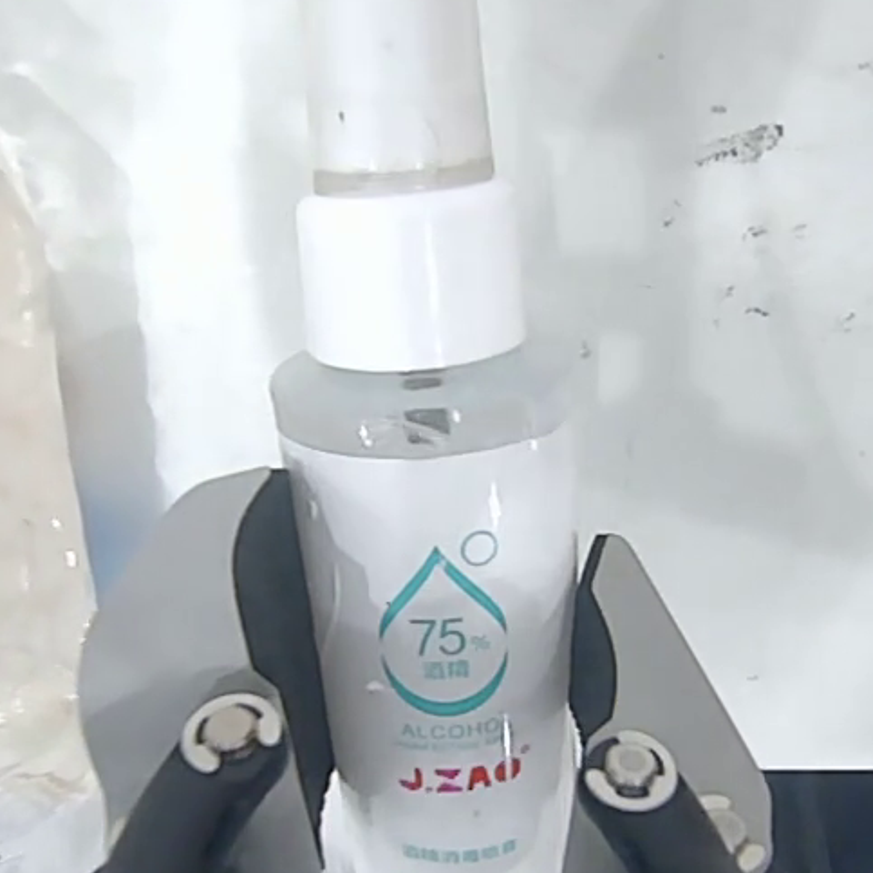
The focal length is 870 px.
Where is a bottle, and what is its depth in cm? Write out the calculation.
Pixel: (425, 422)
Edge pixels: (279, 429), (570, 425)
Apparent size = sqrt((570 - 279)^2 + (429 - 425)^2) = 291 px
Actual size ≈ 3.6 cm
Depth = focal length * actual size / apparent size = 870 * 3.6 / 291 = 10.8 cm
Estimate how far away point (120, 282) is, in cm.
14.3
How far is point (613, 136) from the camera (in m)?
0.13
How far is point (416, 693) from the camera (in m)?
0.12
